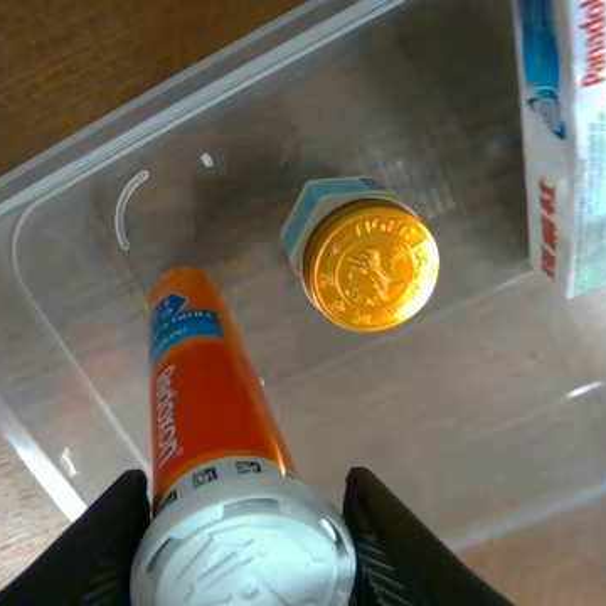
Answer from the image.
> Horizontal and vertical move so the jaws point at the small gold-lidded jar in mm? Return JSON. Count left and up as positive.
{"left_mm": -32, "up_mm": 18}
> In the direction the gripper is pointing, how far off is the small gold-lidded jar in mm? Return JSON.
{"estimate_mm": 76}
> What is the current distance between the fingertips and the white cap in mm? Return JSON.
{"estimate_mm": 24}
